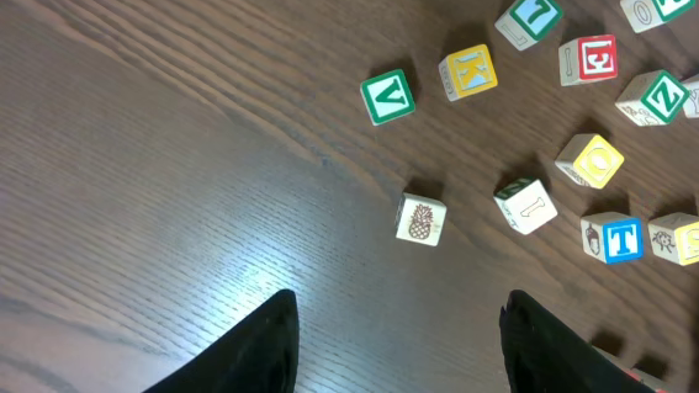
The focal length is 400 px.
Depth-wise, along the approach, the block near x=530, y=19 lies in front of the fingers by 0.226 m.
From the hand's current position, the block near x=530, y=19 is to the right.
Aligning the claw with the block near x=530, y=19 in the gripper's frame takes 0.093 m to the right and 0.046 m up.
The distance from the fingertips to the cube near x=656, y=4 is 0.309 m.
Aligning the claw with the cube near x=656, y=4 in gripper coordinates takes 0.187 m to the right and 0.055 m up.
